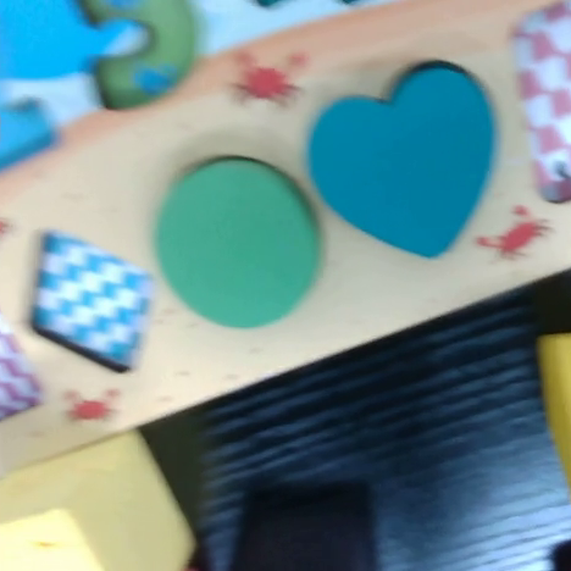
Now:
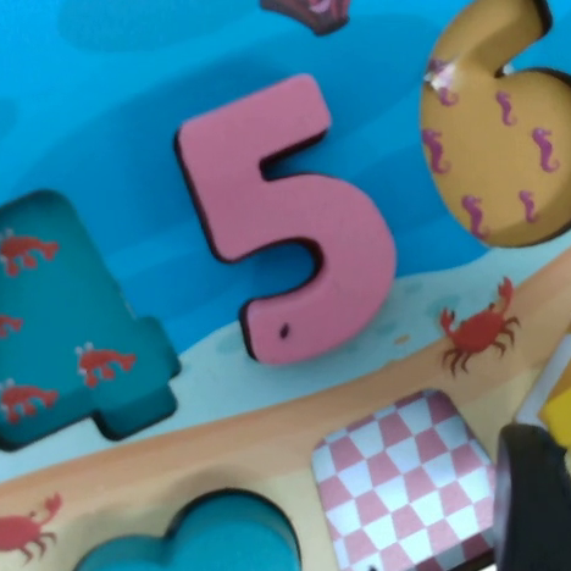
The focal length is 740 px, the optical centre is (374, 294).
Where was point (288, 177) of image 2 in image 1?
out of view
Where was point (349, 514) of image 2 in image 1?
[542, 107]
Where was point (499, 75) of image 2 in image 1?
out of view
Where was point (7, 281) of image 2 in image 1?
out of view
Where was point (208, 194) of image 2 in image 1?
out of view
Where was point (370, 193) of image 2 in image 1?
out of view
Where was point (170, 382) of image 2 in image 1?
out of view
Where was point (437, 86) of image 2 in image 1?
out of view
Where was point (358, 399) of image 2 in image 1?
out of view
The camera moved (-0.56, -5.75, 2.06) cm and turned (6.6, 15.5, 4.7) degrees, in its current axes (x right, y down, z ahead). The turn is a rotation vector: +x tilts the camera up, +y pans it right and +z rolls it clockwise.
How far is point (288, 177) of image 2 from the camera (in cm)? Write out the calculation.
Same point in image 1: out of view, so can't triangulate
Depth: about 10.6 cm
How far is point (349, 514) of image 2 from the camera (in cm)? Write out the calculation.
Same point in image 1: (542, 107)
Lens distortion: small
With the camera's turn undone = (542, 107) rotated by (-6.6, -15.5, -4.7) degrees = (326, 194)
Disparity in y = 194 - 514 = -320 px
Pixels from centre = 194 - 294 = -100 px
Depth = (focal length * move down - pixels from centre * move ahead) / disparity = (740 * (-5.75) - (-100) * 2.06) / (-320) = (-4255 - (-206)) / (-320) = -4049 / (-320) = 12.7 cm
